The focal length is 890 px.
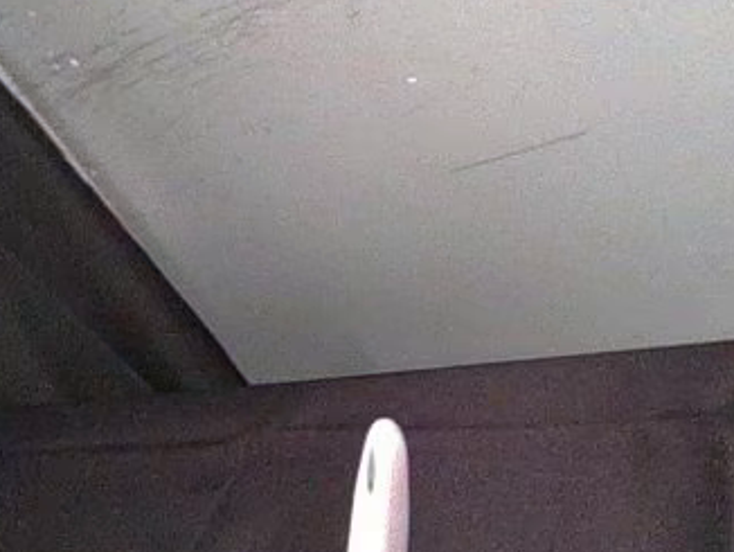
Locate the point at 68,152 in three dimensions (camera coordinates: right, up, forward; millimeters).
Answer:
(-329, 137, 951)

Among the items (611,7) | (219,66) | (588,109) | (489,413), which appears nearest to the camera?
(489,413)

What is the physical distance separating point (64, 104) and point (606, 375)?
0.699 metres

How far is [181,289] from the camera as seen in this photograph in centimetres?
105.5

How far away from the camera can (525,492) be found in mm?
382

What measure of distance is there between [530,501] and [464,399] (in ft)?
0.248

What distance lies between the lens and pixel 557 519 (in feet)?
1.194

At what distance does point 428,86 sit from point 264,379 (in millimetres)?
507

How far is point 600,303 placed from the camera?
836 millimetres

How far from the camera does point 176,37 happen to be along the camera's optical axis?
31.34 inches

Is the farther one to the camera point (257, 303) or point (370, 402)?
point (257, 303)

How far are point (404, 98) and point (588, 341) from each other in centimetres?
30.3

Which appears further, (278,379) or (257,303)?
(278,379)

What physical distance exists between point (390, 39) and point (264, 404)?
339mm

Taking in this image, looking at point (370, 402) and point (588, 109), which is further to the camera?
point (588, 109)

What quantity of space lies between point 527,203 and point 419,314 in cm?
19.7

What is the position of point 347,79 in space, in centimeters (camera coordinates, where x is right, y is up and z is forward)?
(-1.7, 16.9, 76.3)

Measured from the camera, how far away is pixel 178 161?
90.7 centimetres

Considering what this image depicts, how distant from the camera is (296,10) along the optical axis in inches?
28.87

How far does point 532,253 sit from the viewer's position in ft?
2.699

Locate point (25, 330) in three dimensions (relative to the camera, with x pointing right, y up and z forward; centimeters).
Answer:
(-39.1, -6.2, 98.5)

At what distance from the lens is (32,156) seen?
91.2 centimetres

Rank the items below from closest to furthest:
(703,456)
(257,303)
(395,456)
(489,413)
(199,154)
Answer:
1. (395,456)
2. (703,456)
3. (489,413)
4. (199,154)
5. (257,303)
